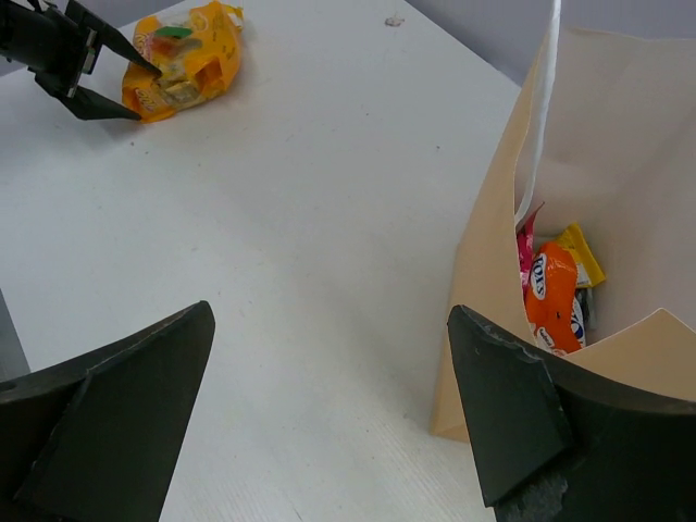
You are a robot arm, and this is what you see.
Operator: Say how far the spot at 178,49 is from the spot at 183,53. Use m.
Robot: 0.015 metres
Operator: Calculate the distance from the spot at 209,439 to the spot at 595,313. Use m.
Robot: 0.371 metres
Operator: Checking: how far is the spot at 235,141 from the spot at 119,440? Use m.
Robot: 0.533 metres
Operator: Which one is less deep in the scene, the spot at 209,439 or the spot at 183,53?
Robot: the spot at 209,439
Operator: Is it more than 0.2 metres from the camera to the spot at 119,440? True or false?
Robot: false
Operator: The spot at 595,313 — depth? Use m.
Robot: 0.372 metres
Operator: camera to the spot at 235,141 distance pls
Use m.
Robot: 0.569 metres
